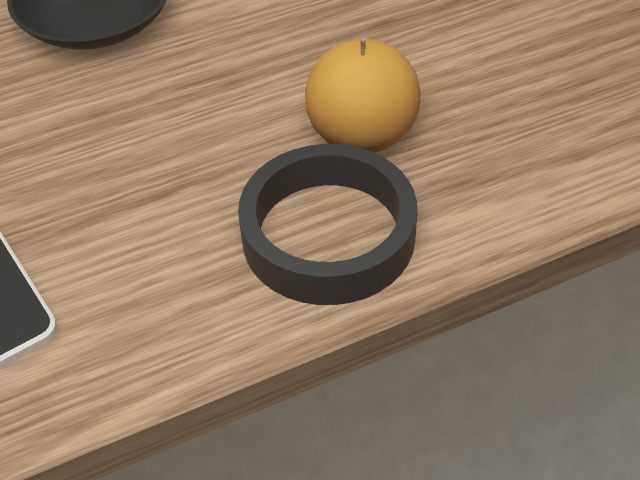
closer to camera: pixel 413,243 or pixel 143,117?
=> pixel 413,243
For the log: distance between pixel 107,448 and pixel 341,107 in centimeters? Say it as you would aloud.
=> twenty-two centimetres
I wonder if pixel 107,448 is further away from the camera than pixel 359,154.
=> no
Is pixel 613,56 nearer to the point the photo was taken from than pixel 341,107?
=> no
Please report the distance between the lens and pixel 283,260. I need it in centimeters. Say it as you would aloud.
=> forty-seven centimetres
